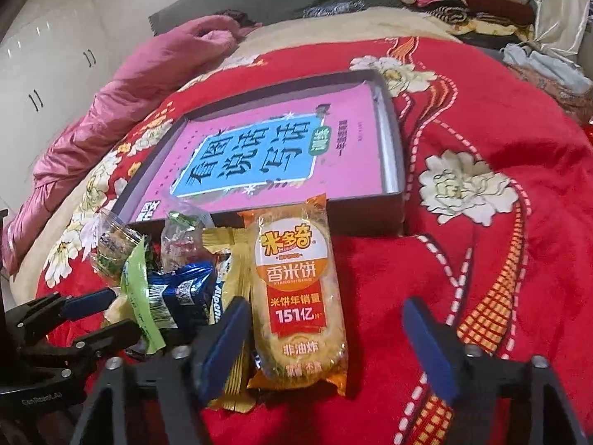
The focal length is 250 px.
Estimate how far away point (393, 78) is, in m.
0.296
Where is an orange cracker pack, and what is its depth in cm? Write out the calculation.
Location: (297, 309)
Edge pixels: (252, 298), (339, 295)
Apparent size = √((339 - 252)² + (298 - 295)²) = 87 px
True size ≈ 4.1 cm
Depth = focal length · true size / apparent size = 250 · 4.1 / 87 = 11.8 cm
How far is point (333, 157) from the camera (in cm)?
21.7
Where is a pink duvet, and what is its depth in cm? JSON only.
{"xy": [178, 56], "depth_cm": 57.5}
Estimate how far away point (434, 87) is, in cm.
25.9
